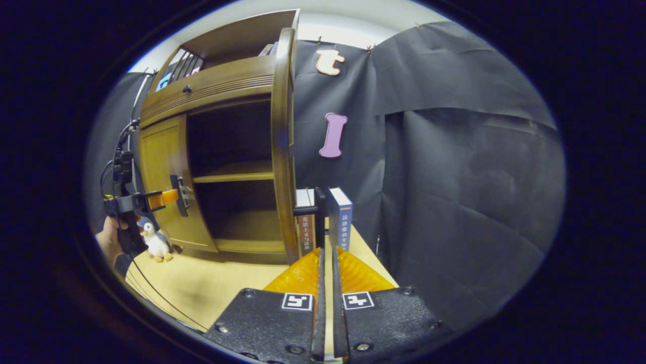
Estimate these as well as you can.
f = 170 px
pixel x=274, y=257 distance to camera = 581 mm
pixel x=378, y=98 compared to pixel x=449, y=236, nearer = pixel x=449, y=236
farther one between pixel x=311, y=262 and pixel x=306, y=67 = pixel x=306, y=67
pixel x=449, y=236 to pixel x=306, y=67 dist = 1329 mm
pixel x=402, y=196 observed depth = 844 mm
pixel x=316, y=115 distance from viewpoint = 928 mm
